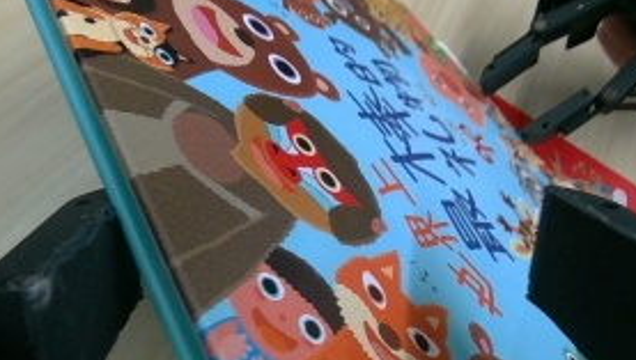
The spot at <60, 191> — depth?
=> approx. 225 mm
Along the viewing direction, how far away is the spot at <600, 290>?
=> approx. 84 mm
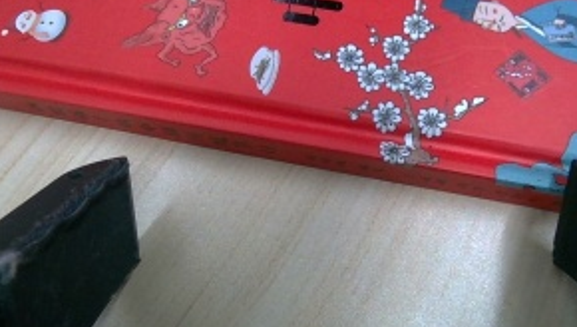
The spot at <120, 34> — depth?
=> approx. 105 mm
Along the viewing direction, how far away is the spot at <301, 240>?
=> approx. 98 mm
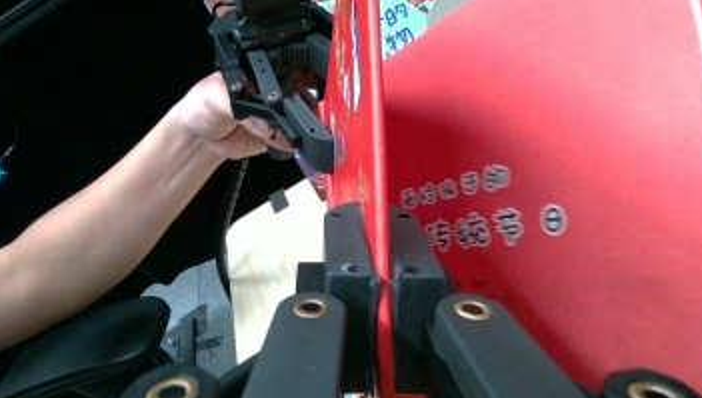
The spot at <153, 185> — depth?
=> approx. 391 mm
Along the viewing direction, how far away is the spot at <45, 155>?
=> approx. 1101 mm
